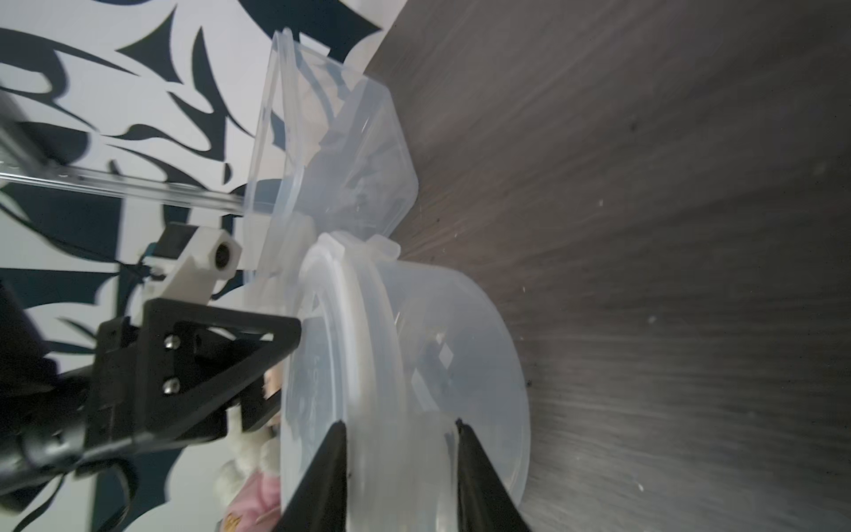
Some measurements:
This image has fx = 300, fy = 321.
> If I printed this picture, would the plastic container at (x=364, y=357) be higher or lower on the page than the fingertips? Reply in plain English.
The plastic container at (x=364, y=357) is higher in the picture.
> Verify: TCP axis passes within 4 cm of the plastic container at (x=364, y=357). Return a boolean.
True
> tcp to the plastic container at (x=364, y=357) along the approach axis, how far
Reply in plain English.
0.6 cm in the pointing direction.
